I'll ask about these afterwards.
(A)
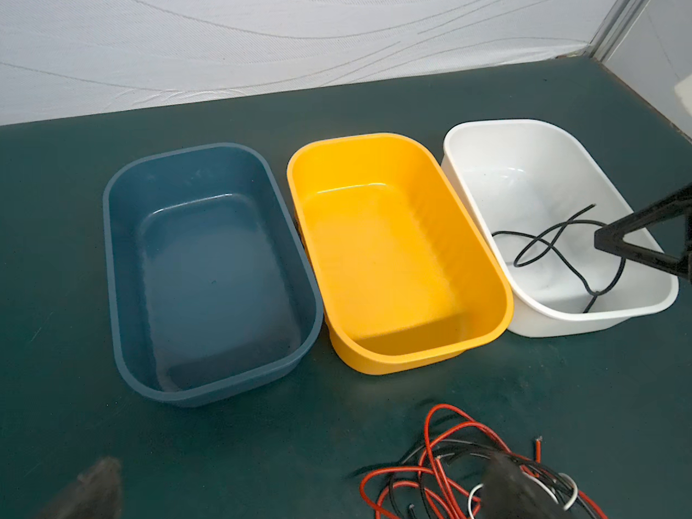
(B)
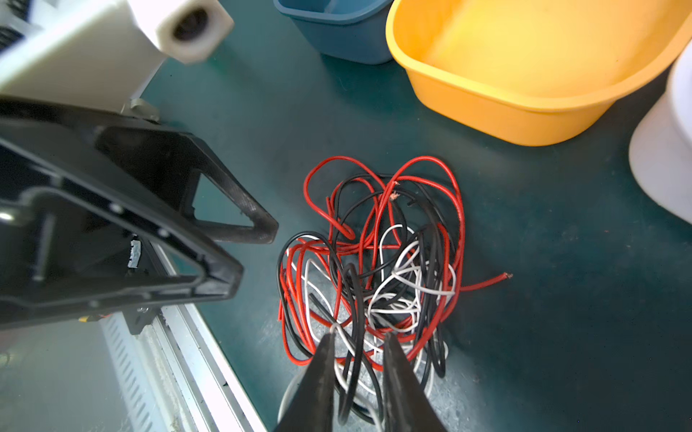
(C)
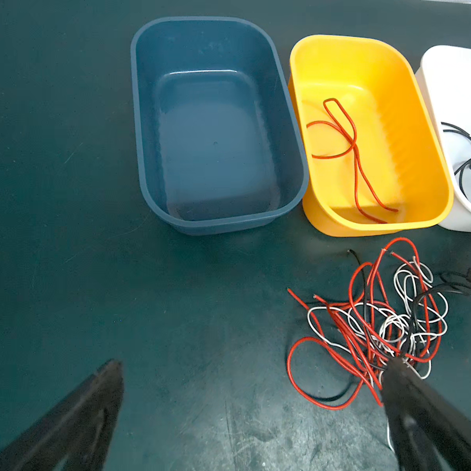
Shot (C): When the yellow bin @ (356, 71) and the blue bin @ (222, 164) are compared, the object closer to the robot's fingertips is the blue bin.
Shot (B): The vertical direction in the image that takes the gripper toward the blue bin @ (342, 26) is up.
